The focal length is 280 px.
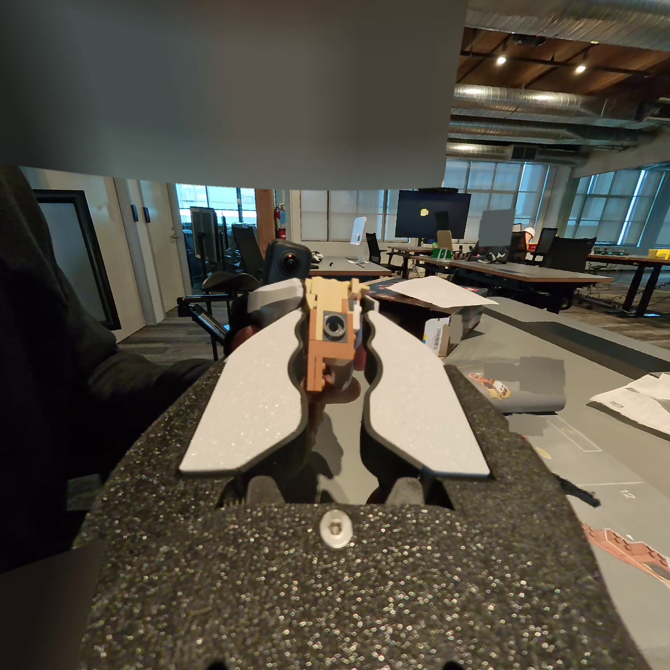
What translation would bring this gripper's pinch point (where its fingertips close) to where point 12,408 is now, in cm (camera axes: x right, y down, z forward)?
(-20.7, 5.7, 3.7)

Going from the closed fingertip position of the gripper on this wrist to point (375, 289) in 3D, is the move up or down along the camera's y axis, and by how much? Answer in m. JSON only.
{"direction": "up", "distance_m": 0.090}

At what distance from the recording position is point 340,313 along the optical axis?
0.138 m

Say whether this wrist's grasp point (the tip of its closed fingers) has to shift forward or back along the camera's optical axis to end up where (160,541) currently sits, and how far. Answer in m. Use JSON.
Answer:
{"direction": "back", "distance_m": 0.093}

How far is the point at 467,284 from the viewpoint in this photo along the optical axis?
3303 millimetres

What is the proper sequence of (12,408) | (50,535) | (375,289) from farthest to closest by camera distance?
(375,289), (50,535), (12,408)

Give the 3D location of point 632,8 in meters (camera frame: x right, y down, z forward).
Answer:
(2.273, -2.494, 2.145)

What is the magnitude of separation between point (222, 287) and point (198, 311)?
2.73 inches

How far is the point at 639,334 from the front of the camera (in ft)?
10.029

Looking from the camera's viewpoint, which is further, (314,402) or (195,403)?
(314,402)

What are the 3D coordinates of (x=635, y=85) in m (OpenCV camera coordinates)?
(4.427, -3.668, 4.135)

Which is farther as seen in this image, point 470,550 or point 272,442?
point 272,442

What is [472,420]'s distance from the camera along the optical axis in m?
0.075

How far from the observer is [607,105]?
14.195 ft

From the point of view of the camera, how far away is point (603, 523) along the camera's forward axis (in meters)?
0.196

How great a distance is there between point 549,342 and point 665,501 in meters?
0.380

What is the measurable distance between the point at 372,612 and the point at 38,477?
0.892ft

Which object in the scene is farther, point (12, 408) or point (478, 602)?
point (12, 408)

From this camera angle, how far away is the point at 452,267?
3.431m

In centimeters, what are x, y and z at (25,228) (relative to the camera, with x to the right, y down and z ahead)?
(-22.4, -7.7, 20.4)

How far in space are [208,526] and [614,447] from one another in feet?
1.227

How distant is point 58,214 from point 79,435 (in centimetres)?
58.2

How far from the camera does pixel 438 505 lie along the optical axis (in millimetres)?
63

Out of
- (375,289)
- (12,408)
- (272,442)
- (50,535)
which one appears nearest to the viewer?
(272,442)

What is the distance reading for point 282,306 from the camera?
151 mm

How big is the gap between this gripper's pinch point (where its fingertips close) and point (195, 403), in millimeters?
82
